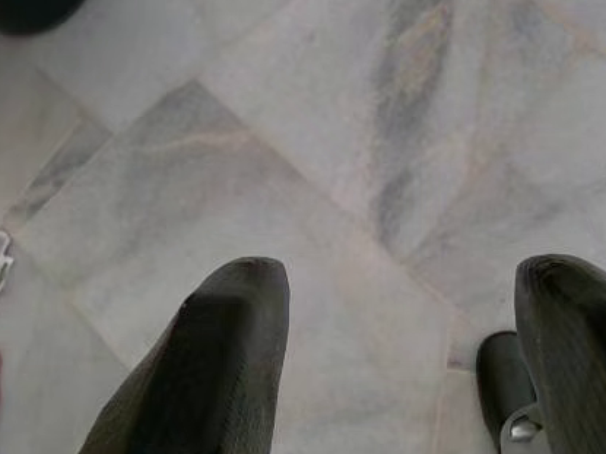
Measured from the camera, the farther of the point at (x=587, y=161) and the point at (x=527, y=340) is the point at (x=587, y=161).
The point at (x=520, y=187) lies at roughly 25.1 in from the camera.
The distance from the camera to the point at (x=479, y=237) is 25.4 in.
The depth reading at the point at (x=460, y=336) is 25.1 in.
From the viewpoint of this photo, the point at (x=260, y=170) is 28.8 in away.
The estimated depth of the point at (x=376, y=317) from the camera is 26.3 in.
